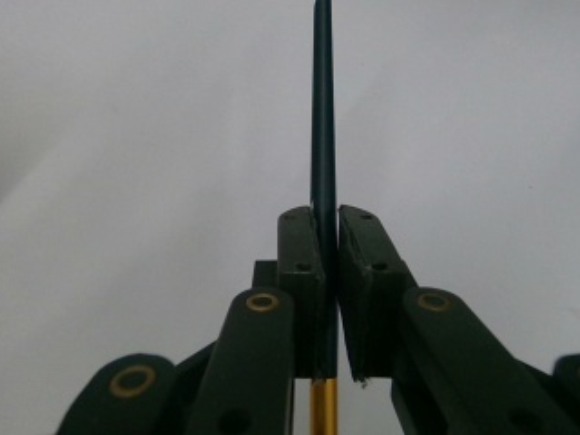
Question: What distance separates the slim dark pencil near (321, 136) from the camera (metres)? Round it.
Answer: ~0.10 m

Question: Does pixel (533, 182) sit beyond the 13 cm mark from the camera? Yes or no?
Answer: yes

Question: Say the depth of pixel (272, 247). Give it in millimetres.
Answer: ~162 mm

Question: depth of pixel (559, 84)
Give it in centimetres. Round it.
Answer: ~18 cm

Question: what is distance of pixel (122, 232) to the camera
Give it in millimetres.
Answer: ~162 mm

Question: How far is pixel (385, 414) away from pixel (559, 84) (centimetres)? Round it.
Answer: ~17 cm

